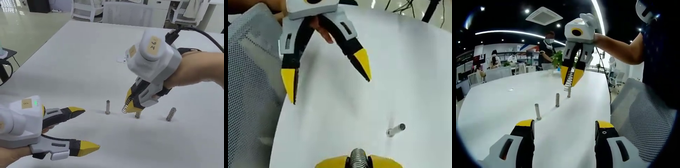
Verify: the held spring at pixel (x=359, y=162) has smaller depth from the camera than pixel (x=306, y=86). Yes
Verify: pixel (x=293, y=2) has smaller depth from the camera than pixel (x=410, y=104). Yes
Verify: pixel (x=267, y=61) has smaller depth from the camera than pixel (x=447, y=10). Yes
